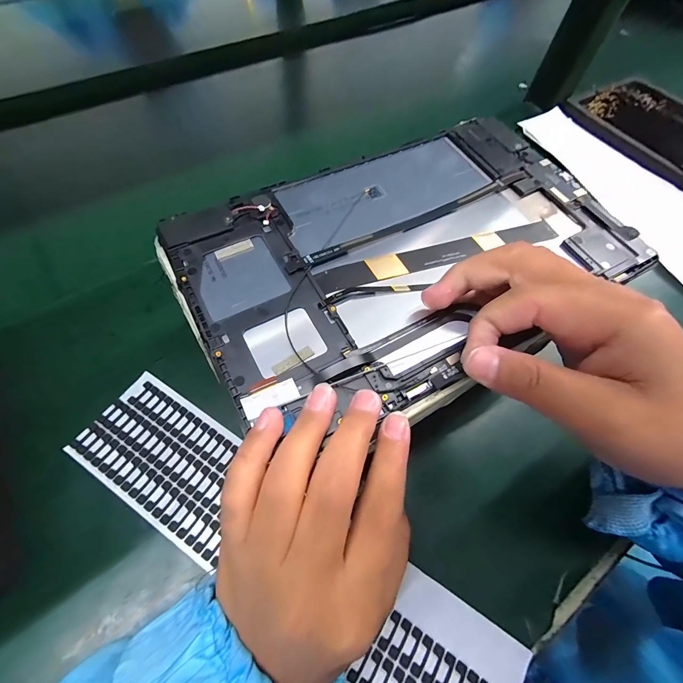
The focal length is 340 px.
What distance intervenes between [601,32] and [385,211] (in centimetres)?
39.9

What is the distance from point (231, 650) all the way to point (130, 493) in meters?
0.14

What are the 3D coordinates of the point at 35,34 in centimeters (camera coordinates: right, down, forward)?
(-81.6, -81.8, 90.6)

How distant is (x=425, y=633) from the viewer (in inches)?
7.72

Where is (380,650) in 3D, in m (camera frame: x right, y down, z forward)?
(0.022, 0.174, 0.191)

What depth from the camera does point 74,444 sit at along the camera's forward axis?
0.23 m

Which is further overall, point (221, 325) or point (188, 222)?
point (188, 222)

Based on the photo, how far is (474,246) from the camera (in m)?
0.19

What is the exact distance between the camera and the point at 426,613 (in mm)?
200

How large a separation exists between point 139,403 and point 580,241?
30.5 cm

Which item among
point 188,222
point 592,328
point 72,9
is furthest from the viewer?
point 72,9

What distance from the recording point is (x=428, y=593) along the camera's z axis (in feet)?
0.67

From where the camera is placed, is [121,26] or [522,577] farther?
[121,26]

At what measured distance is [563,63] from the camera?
0.40 meters

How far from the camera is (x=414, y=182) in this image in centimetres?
21.5

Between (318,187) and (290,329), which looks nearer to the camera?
(290,329)

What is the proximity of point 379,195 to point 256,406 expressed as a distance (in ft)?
0.47

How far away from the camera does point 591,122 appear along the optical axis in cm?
42.2

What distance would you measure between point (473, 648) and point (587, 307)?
202 millimetres

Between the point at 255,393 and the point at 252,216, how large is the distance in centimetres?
10.1

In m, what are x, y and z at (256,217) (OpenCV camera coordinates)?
(-0.047, -0.069, 0.187)

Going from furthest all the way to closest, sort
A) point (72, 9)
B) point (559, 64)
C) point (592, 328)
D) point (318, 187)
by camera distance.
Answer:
point (72, 9) → point (559, 64) → point (318, 187) → point (592, 328)

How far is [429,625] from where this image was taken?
0.650 ft
